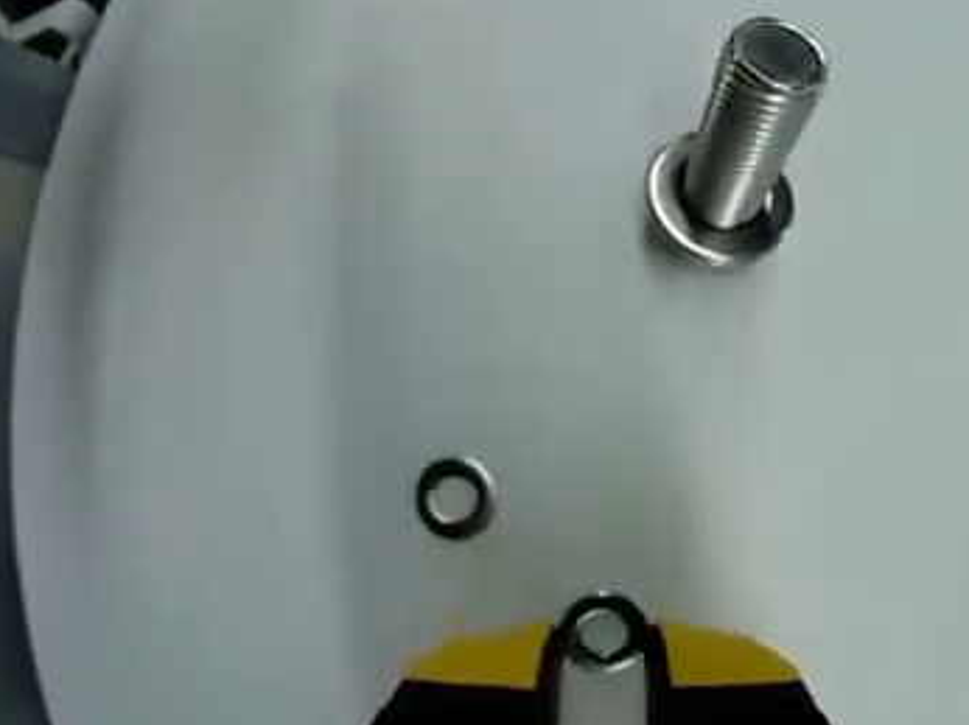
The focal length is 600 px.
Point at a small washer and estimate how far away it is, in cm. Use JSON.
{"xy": [457, 499], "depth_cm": 13.4}
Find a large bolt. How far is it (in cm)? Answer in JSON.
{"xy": [737, 127], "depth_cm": 9.9}
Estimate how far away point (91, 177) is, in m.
0.16
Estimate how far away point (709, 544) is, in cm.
13.1
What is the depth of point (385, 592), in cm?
12.9
